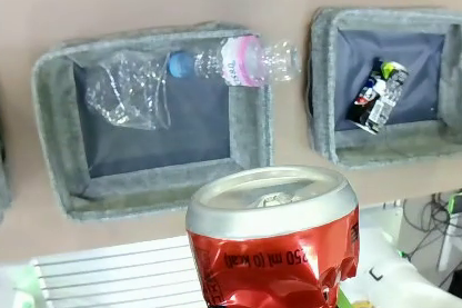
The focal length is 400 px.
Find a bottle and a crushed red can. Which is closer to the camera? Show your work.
Bottle: pixel (239, 59), depth ≈ 43.8 cm
Crushed red can: pixel (273, 231), depth ≈ 10.4 cm
Comparison: 10.4 < 43.8
Closer: crushed red can
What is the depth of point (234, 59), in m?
0.439
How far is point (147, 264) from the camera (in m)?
0.791
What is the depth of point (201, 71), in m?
0.528
